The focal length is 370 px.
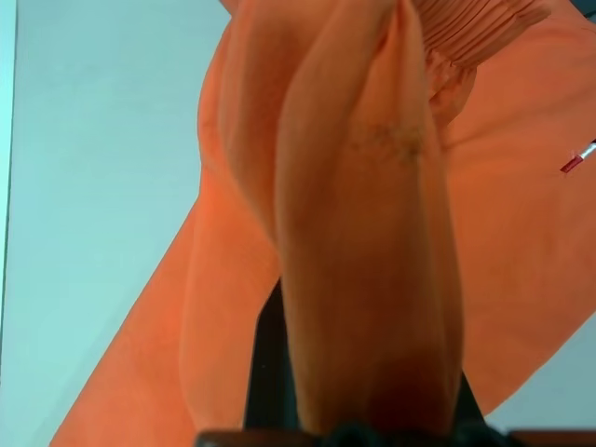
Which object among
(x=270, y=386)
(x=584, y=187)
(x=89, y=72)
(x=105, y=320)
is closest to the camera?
(x=270, y=386)

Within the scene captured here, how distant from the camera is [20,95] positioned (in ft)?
1.026

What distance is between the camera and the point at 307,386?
0.250 feet

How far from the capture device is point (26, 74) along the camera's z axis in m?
0.320

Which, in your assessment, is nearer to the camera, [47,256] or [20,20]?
[47,256]

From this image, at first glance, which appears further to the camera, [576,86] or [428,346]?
[576,86]

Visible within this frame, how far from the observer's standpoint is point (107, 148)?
0.874 feet

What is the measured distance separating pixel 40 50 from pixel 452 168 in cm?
36.9

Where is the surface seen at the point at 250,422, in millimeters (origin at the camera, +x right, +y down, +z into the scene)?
(-8, 37, 69)

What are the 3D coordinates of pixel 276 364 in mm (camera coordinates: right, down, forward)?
(-4, 29, 77)

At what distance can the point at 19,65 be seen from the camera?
32.7 centimetres

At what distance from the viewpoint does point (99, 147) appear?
0.269m

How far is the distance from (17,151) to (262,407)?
1.037 feet

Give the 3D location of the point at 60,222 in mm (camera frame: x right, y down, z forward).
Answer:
(-160, -4, 249)

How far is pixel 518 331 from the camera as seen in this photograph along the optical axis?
0.457 feet

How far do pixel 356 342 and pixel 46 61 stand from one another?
37.7cm

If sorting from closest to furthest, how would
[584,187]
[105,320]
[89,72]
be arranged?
1. [584,187]
2. [105,320]
3. [89,72]

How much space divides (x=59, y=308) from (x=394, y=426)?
0.226m

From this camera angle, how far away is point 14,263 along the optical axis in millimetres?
245

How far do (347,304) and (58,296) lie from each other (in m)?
0.219

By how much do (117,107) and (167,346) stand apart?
210mm

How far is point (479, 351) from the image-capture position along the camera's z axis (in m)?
0.138

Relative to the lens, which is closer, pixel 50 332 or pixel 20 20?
pixel 50 332
